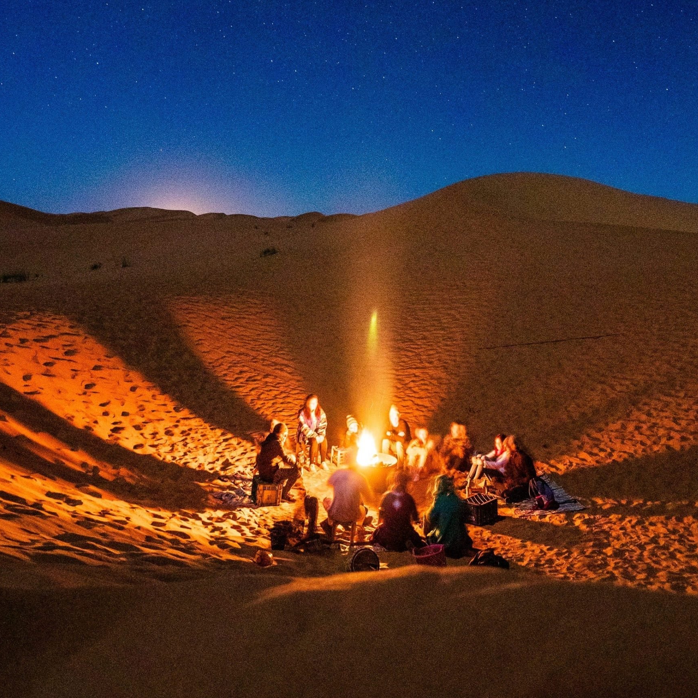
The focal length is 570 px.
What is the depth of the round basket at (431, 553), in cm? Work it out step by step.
Edges: (412, 555), (445, 555)
Actual span ≈ 31.7 cm
Apparent span = 445 − 412 = 33 px
Distance from the camera = focal length × actual span ÷ apparent span = 570 × 31.7 ÷ 33 = 547.5 cm
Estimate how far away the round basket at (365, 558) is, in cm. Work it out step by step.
Edges: (348, 561), (379, 561)
Actual span ≈ 28.8 cm
Apparent span = 379 − 348 = 31 px
Distance from the camera = focal length × actual span ÷ apparent span = 570 × 28.8 ÷ 31 = 529.5 cm
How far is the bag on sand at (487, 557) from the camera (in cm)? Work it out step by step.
Edges: (470, 561), (509, 564)
Actual span ≈ 35.9 cm
Apparent span = √((509 − 470)² + (564 − 561)²) = 39 px
Distance from the camera = focal length × actual span ÷ apparent span = 570 × 35.9 ÷ 39 = 524.7 cm
